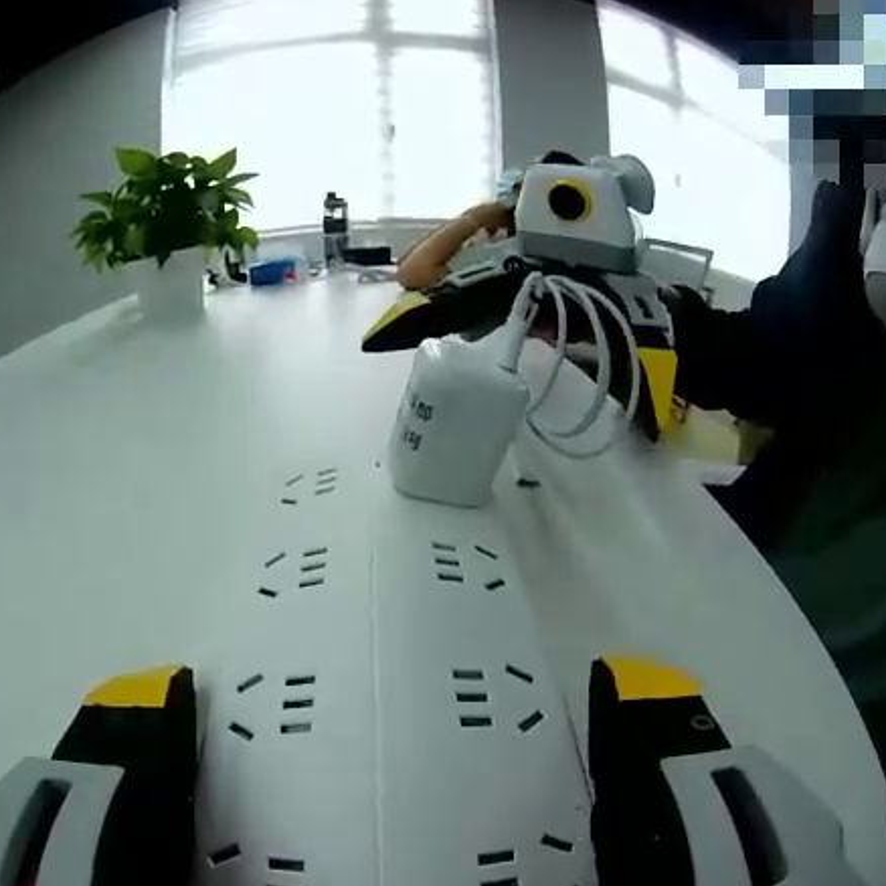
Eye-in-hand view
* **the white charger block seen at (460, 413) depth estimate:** 13.4 cm.
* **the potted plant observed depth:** 58.8 cm.
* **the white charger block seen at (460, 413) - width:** 3.8 cm.
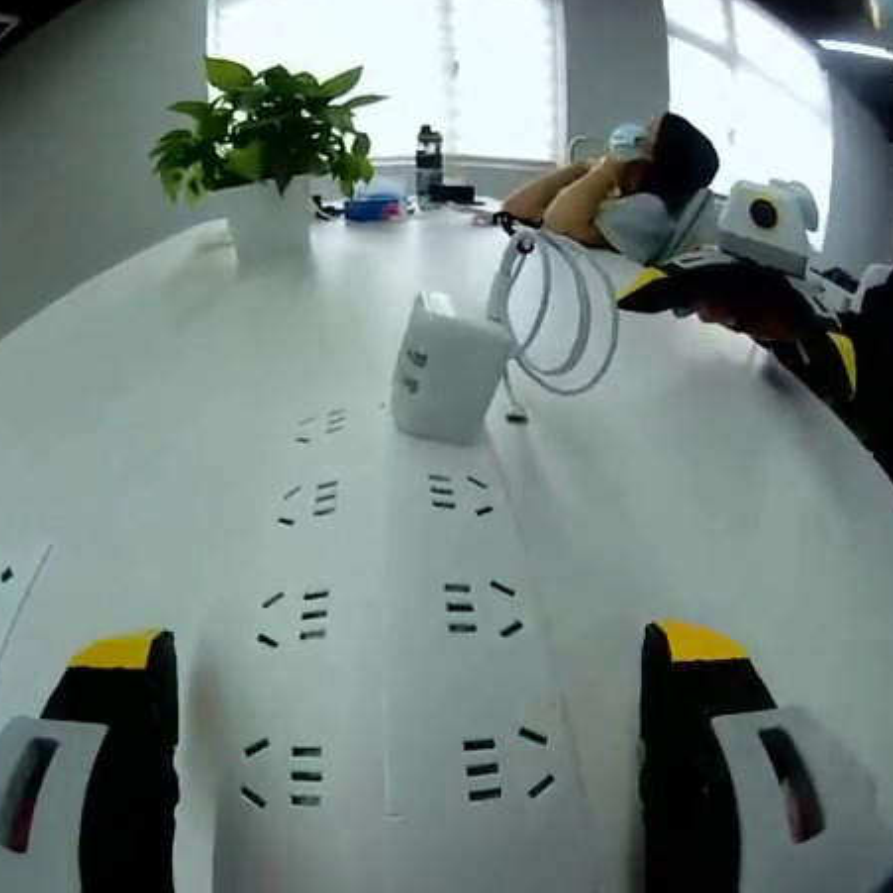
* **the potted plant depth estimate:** 45.1 cm.
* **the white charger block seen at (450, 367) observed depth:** 14.9 cm.
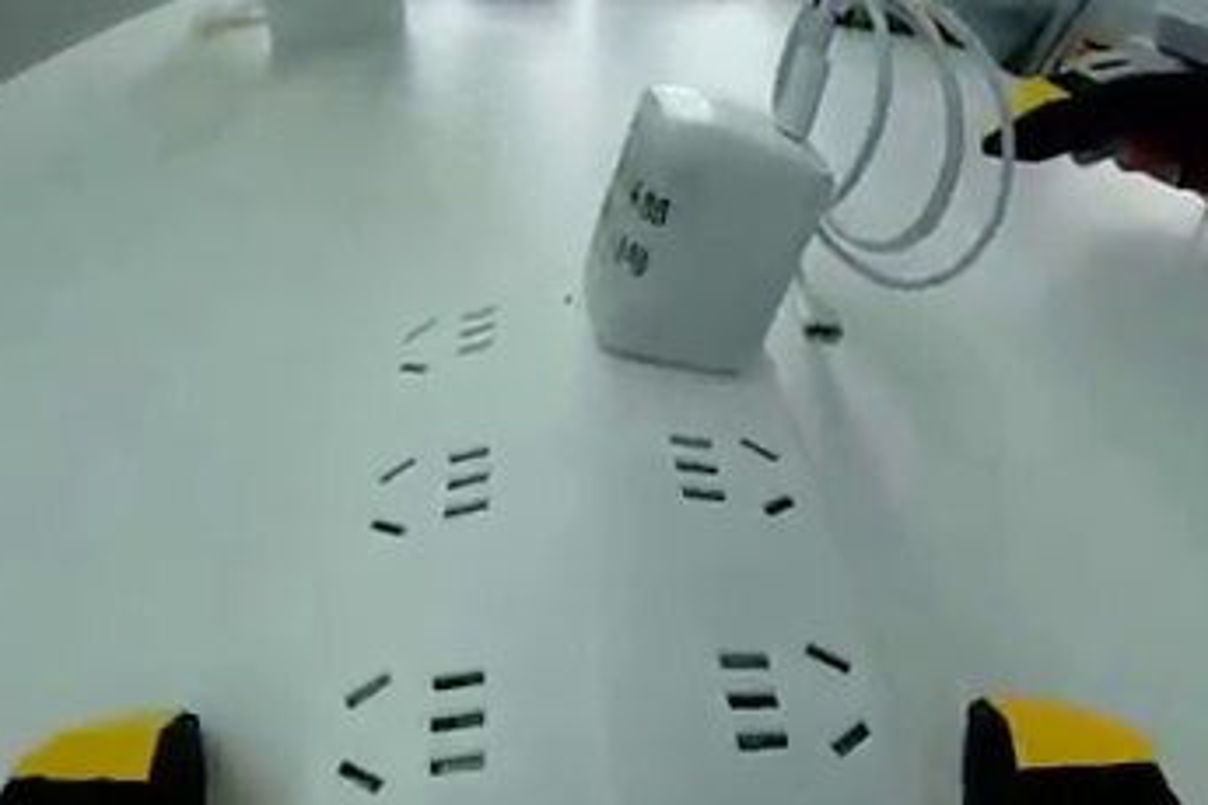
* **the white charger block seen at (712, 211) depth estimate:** 13.2 cm.
